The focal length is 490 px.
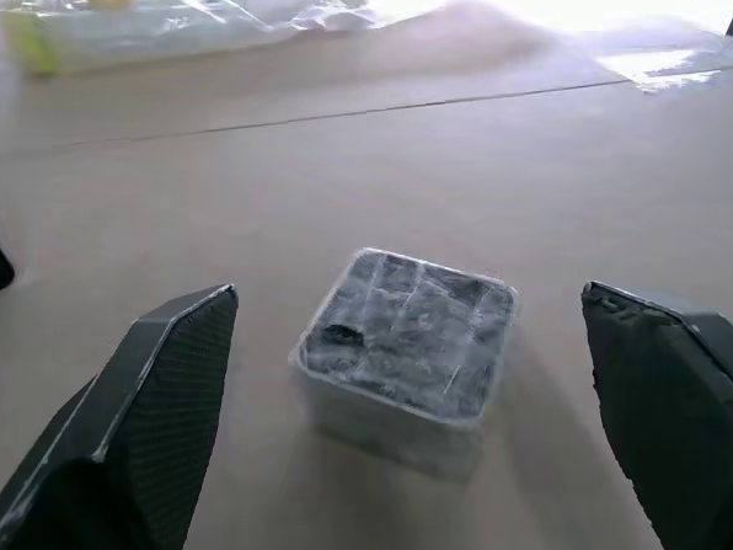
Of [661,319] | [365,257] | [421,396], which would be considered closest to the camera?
[661,319]

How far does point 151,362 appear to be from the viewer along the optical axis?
6.5 centimetres

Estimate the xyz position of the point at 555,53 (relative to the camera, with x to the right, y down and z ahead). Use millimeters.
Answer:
(115, -135, 293)

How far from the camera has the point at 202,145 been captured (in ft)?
0.692

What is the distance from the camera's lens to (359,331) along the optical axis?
10.9 cm

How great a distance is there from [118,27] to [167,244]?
173 mm

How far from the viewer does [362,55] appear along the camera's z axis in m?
0.286

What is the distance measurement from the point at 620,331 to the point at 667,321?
0.44 inches

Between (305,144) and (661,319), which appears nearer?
(661,319)

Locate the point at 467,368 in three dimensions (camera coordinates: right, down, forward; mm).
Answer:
(21, 19, 101)

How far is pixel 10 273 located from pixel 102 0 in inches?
7.33

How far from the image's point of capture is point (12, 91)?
0.252m

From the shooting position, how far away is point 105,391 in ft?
0.203

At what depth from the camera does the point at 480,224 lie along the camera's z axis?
0.560 ft

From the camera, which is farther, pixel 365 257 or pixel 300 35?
pixel 300 35

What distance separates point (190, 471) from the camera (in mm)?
75

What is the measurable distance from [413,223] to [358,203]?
0.075 ft

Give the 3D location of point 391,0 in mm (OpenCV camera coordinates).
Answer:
(17, -183, 321)

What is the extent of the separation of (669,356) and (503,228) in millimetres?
103

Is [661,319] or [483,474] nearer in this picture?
[661,319]

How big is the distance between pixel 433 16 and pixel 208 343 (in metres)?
0.320

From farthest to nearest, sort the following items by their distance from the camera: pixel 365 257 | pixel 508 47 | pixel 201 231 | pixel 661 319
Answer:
pixel 508 47 → pixel 201 231 → pixel 365 257 → pixel 661 319

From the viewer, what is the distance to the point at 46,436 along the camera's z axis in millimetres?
59
